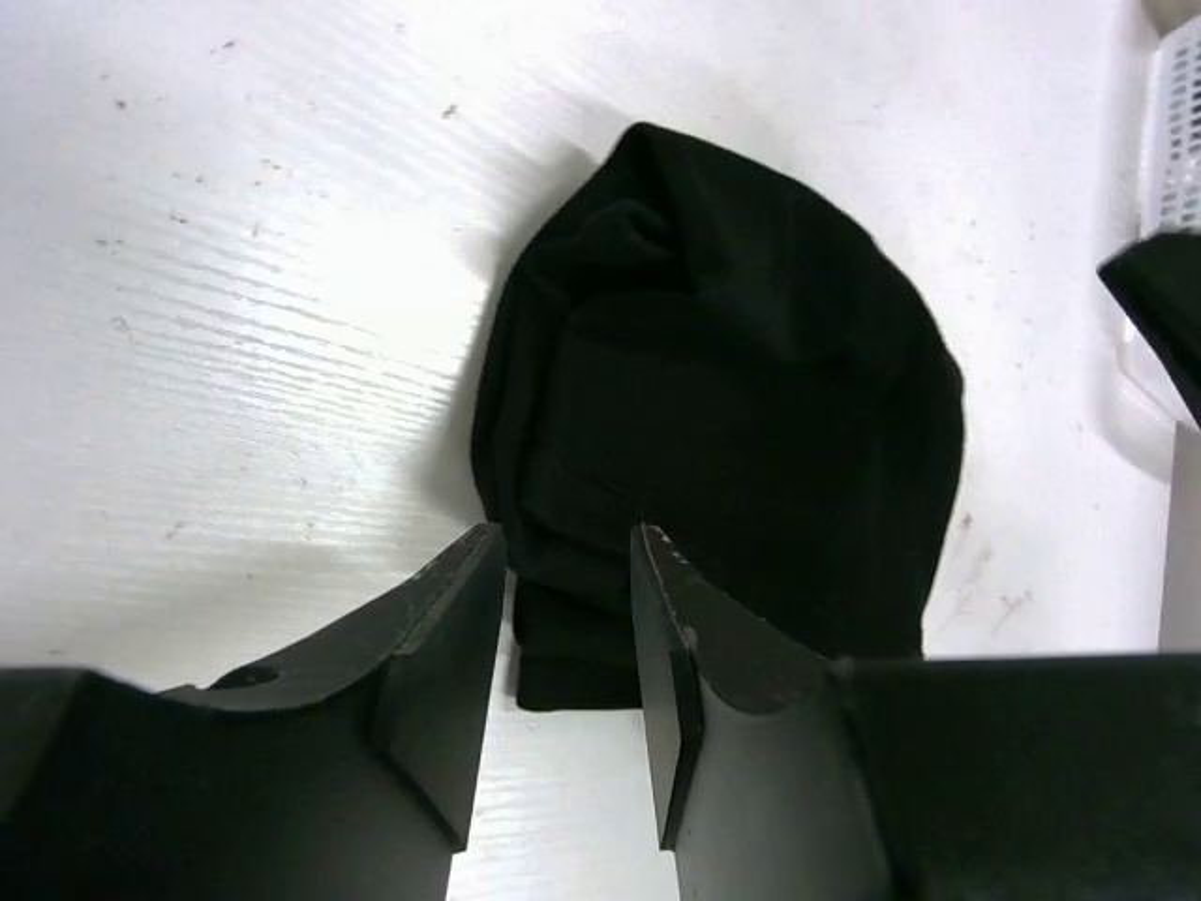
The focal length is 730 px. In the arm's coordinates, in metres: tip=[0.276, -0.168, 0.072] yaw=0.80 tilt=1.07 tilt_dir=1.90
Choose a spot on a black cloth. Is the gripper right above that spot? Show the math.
Black cloth: at (715, 370)
Going straight down, the gripper lands at: (424, 526)
Error right in the picture ≈ 0.097 m
Error up in the picture ≈ 0.048 m
Picture right, in the arm's axes = (cos(yaw), sin(yaw)) = (cos(0.80), sin(0.80)) = (0.697, 0.717)
Picture up, in the arm's axes = (-sin(yaw), cos(yaw)) = (-0.717, 0.697)
Move = error right × picture right + error up × picture up = 0.097 × (0.697, 0.717) + 0.048 × (-0.717, 0.697) = (0.033, 0.103) m
Target = tip + move = (0.276, -0.168) + (0.033, 0.103) = (0.309, -0.065) m
Length of the move = √(0.033² + 0.103²) = 0.108 m
Lined up (within 0.02 m)? 0.108 ≥ 0.02, so no
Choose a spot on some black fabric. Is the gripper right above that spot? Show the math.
Black fabric: at (1153, 276)
Going straight down, the gripper lands at: (424, 526)
Error right in the picture ≈ 0.128 m
Error up in the picture ≈ 0.062 m
Picture right, in the arm's axes = (cos(yaw), sin(yaw)) = (cos(0.80), sin(0.80)) = (0.697, 0.717)
Picture up, in the arm's axes = (-sin(yaw), cos(yaw)) = (-0.717, 0.697)
Move = error right × picture right + error up × picture up = 0.128 × (0.697, 0.717) + 0.062 × (-0.717, 0.697) = (0.045, 0.135) m
Target = tip + move = (0.276, -0.168) + (0.045, 0.135) = (0.321, -0.033) m
Length of the move = √(0.045² + 0.135²) = 0.142 m
Lined up (within 0.02 m)? 0.142 ≥ 0.02, so no
